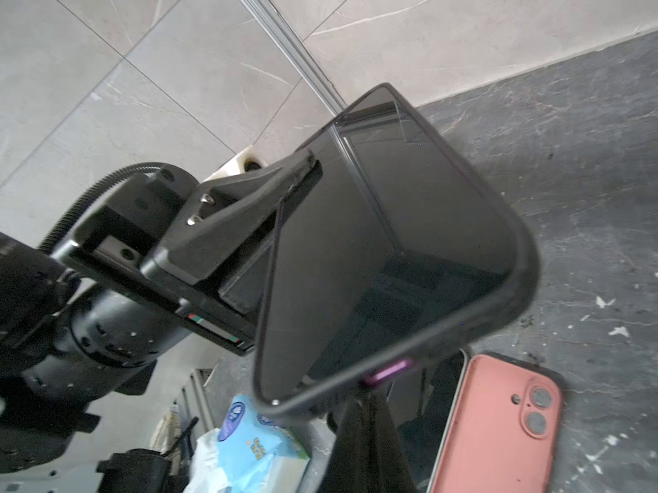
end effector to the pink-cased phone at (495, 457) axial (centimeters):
7
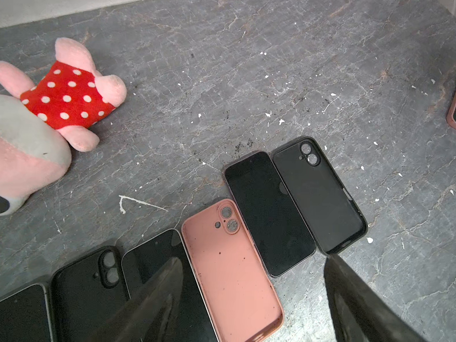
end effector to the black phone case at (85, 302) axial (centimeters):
6
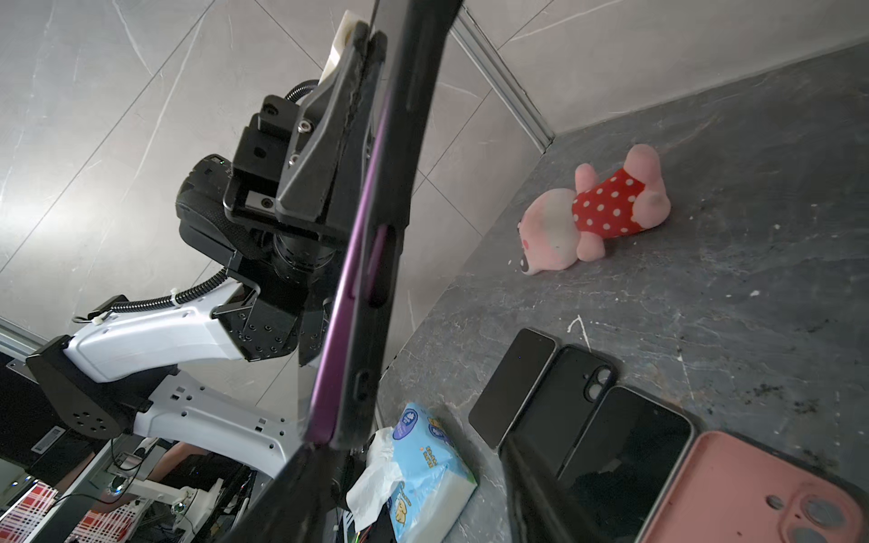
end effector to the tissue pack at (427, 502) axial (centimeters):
13
